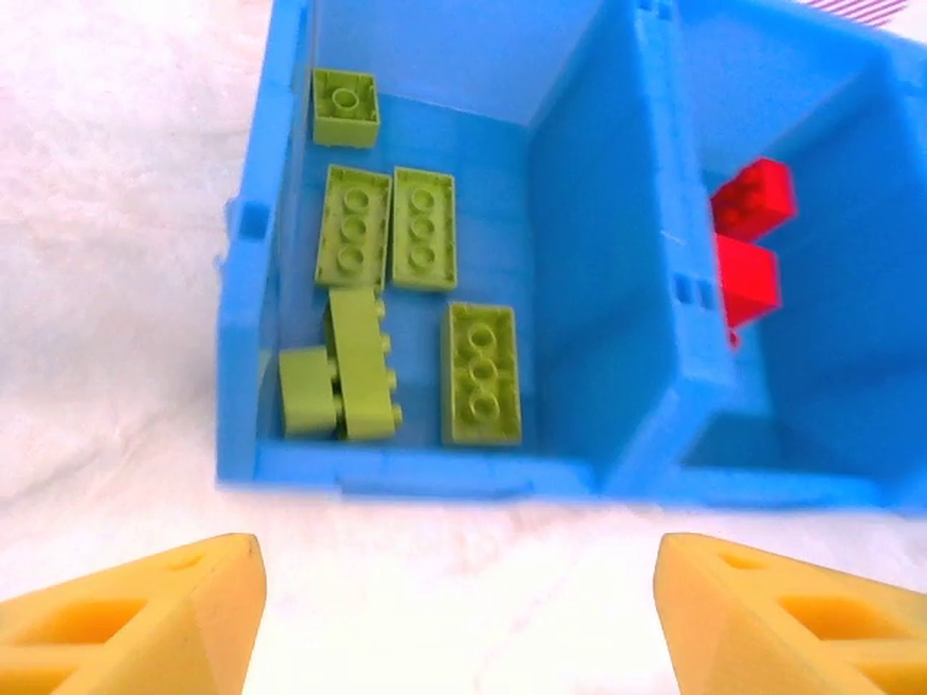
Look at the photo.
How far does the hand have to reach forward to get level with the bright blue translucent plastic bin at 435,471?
0.101 meters
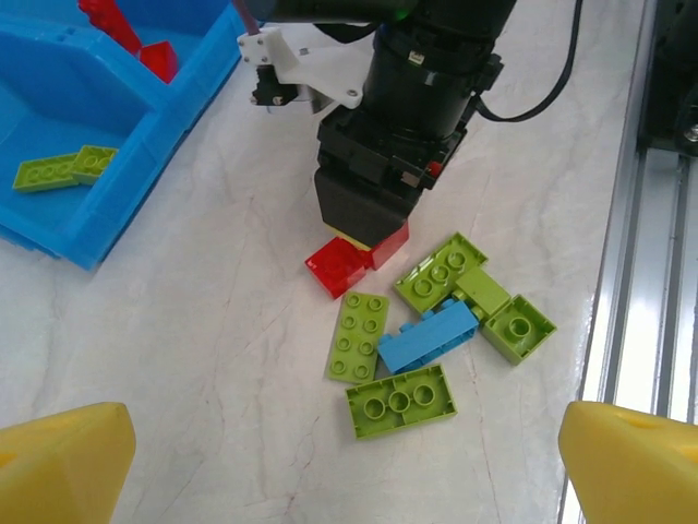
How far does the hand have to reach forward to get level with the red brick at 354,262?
0.211 meters
